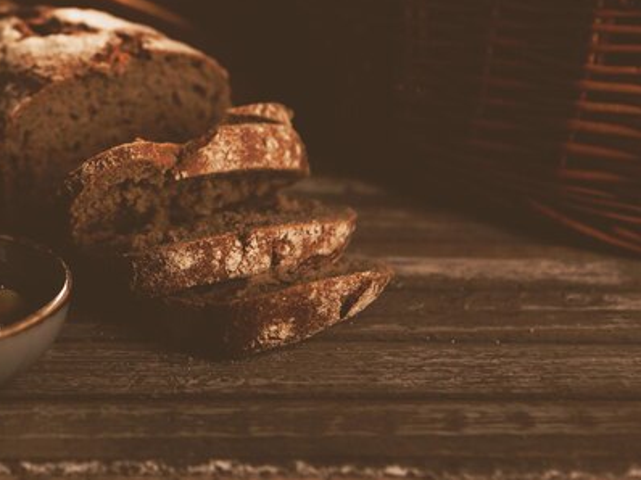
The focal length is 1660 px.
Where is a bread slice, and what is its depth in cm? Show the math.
Pixel: (224, 245)
Edges: (92, 271), (353, 223)
Apparent size = √((353 - 92)² + (271 - 223)²) = 265 px
Real size ≈ 11.6 cm
Depth = focal length × real size / apparent size = 1660 × 11.6 / 265 = 72.7 cm
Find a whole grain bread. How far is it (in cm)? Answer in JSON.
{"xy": [31, 107], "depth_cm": 81.0}
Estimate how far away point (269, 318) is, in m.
0.70
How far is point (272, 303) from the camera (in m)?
0.70
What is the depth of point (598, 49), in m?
0.77
